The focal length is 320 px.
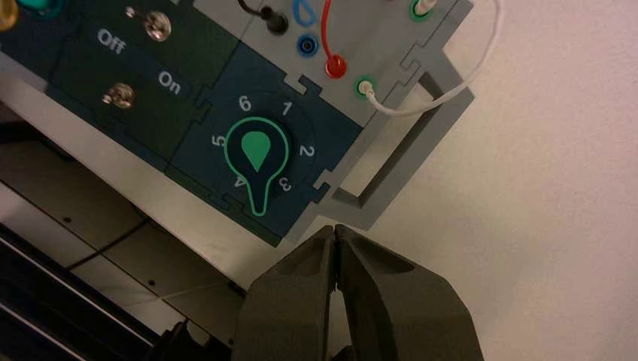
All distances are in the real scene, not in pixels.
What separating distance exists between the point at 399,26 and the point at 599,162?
0.806ft

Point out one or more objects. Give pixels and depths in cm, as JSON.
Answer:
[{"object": "knob", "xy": [256, 150], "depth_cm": 20.2}]

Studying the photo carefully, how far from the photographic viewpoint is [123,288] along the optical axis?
44.4cm

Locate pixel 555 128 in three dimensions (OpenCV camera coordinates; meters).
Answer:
(0.218, -0.046, 0.291)

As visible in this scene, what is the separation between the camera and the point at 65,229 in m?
0.434

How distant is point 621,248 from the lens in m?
0.314

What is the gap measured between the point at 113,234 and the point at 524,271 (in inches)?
20.62

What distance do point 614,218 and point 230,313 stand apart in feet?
1.658

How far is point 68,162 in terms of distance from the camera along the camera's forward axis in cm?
50.9

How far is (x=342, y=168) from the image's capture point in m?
0.223

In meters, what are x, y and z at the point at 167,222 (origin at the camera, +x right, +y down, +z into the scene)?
(-0.159, 0.046, 0.337)

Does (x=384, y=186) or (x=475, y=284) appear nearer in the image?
(x=384, y=186)

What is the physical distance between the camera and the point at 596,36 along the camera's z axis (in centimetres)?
27.1

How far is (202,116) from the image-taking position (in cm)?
22.1

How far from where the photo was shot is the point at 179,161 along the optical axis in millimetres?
229

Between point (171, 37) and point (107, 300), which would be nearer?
point (171, 37)

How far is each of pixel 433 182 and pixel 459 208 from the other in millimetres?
38
